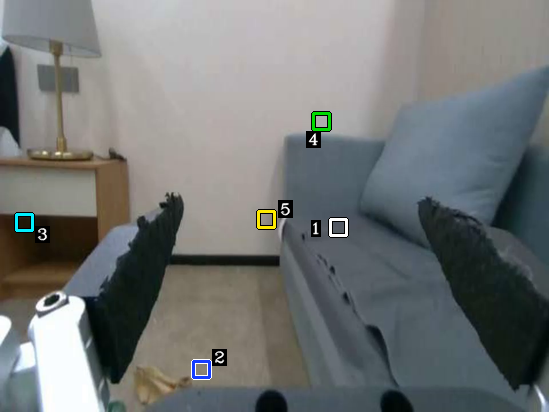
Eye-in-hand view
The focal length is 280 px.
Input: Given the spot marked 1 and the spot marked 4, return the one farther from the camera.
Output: spot marked 4
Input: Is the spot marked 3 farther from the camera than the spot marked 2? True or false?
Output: true
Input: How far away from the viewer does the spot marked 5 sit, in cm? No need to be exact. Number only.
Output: 158
